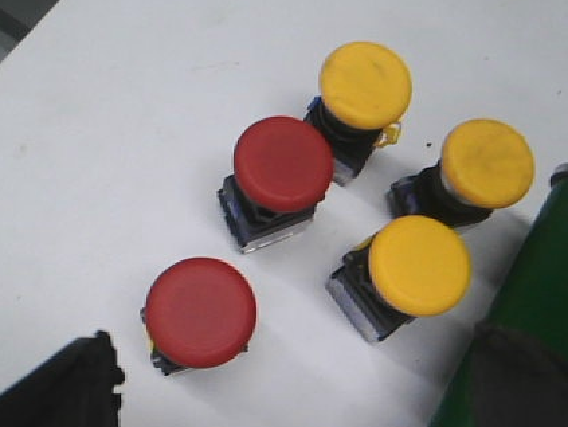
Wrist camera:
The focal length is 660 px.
In terms of depth, which comes first from the camera: the surface at <226, 161> or the surface at <532, 305>? Answer in a sentence. Answer: That's the surface at <532, 305>.
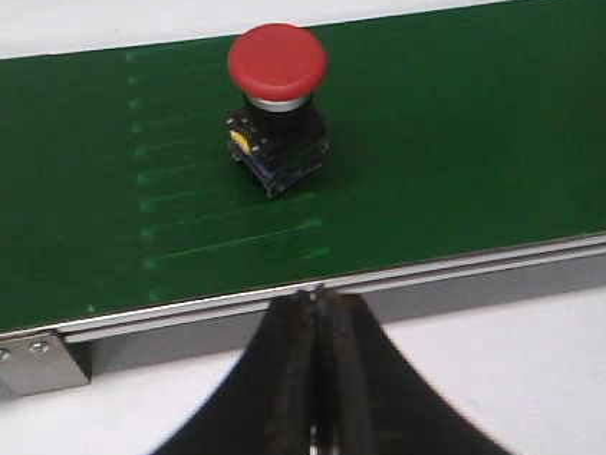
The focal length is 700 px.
In terms of depth, which comes first from the camera: the surface at <96, 160> or the surface at <325, 396>? Answer in a sentence. Answer: That's the surface at <325, 396>.
